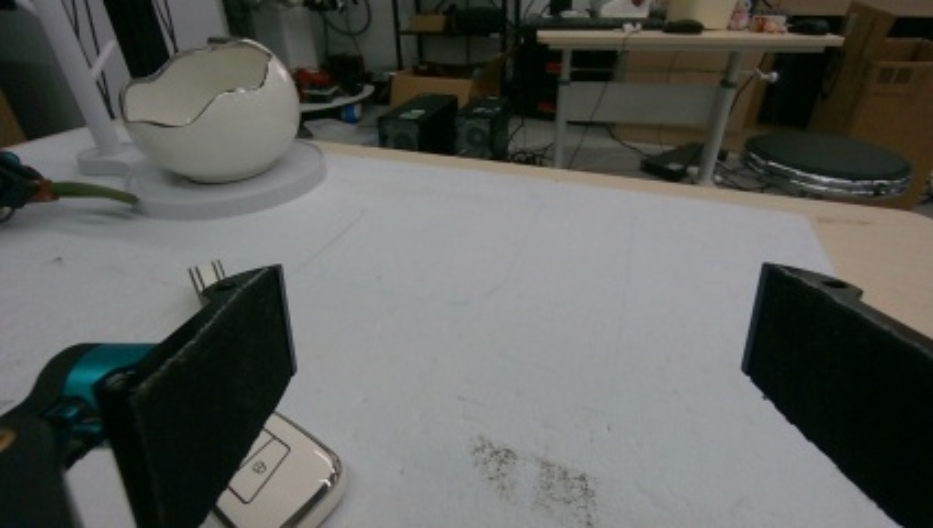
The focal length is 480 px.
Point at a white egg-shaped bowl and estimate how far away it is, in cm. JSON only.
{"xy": [212, 115], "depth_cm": 34.9}
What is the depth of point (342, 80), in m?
2.803
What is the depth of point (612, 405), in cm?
21.0
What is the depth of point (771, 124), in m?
2.209
